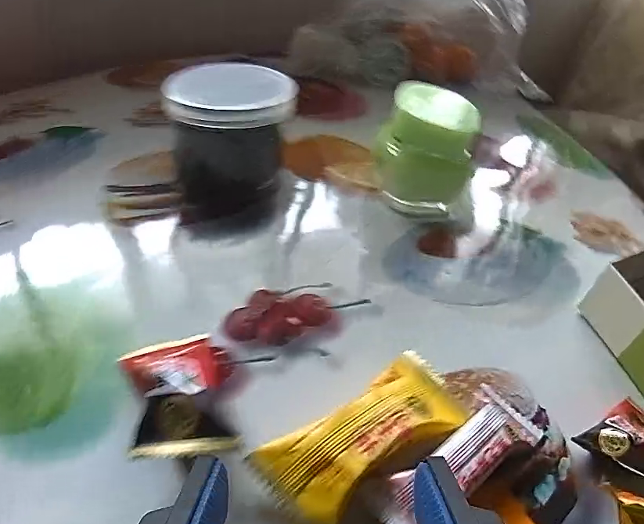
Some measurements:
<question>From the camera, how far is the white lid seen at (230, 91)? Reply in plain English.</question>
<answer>In camera coordinates, the white lid seen at (230, 91) has a depth of 24.3 centimeters.</answer>
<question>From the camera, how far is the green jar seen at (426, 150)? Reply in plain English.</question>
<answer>In camera coordinates, the green jar seen at (426, 150) has a depth of 25.4 centimeters.</answer>
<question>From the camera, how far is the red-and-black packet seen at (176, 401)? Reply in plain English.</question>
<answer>In camera coordinates, the red-and-black packet seen at (176, 401) has a depth of 14.9 centimeters.</answer>
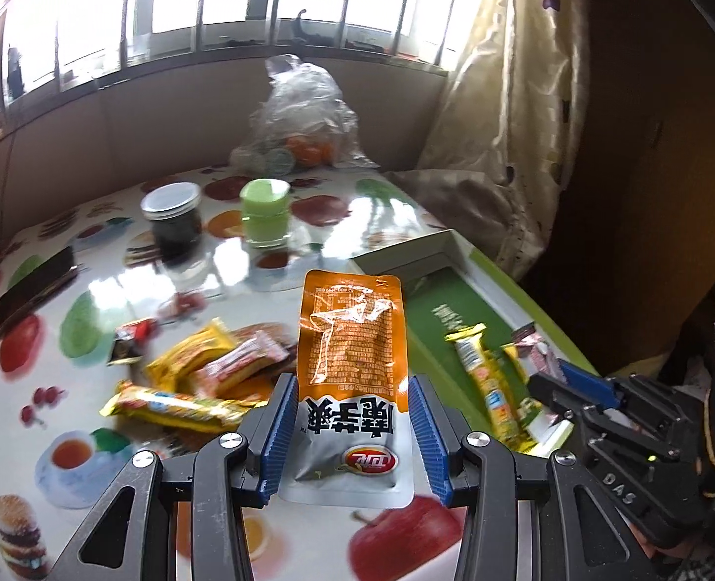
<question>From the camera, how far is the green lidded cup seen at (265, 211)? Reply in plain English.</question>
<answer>In camera coordinates, the green lidded cup seen at (265, 211) has a depth of 30.0 centimeters.</answer>
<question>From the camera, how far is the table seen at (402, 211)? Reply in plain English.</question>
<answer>In camera coordinates, the table seen at (402, 211) has a depth of 43.1 centimeters.</answer>
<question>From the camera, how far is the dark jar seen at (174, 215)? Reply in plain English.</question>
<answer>In camera coordinates, the dark jar seen at (174, 215) has a depth of 27.8 centimeters.</answer>
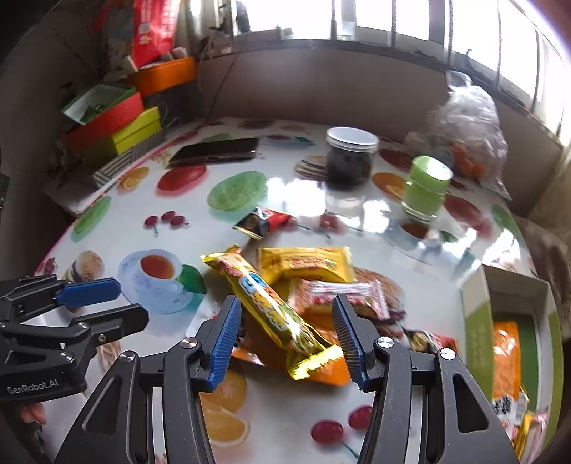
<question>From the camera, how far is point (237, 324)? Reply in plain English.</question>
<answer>In camera coordinates, point (237, 324) has a depth of 10.9 centimeters.</answer>
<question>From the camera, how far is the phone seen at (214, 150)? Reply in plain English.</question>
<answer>In camera coordinates, the phone seen at (214, 150) has a depth of 34.7 centimeters.</answer>
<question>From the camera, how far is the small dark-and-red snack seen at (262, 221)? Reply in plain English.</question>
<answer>In camera coordinates, the small dark-and-red snack seen at (262, 221) has a depth of 19.9 centimeters.</answer>
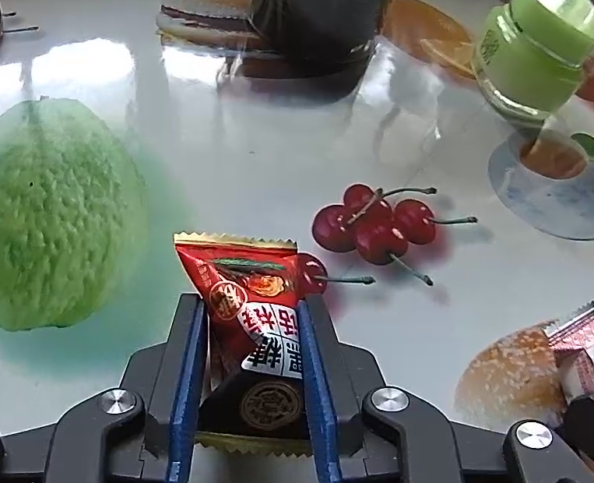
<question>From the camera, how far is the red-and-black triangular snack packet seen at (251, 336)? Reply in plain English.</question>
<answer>In camera coordinates, the red-and-black triangular snack packet seen at (251, 336) has a depth of 11.0 centimeters.</answer>
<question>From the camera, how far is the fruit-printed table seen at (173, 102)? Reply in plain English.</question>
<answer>In camera coordinates, the fruit-printed table seen at (173, 102) has a depth of 17.4 centimeters.</answer>
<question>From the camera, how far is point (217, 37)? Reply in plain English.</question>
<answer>In camera coordinates, point (217, 37) has a depth of 19.9 centimeters.</answer>
